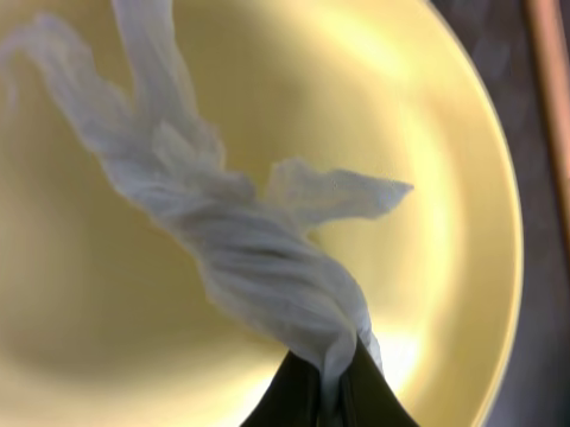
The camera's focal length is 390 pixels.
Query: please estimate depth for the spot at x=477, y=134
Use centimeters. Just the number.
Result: 10.1
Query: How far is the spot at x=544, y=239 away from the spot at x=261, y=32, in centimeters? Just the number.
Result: 10.9
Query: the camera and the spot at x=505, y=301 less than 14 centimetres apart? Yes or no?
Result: yes
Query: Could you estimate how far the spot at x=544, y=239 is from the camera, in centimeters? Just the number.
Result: 11.9
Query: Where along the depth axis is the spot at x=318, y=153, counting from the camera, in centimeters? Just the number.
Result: 11.1
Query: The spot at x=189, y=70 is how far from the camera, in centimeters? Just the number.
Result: 10.8
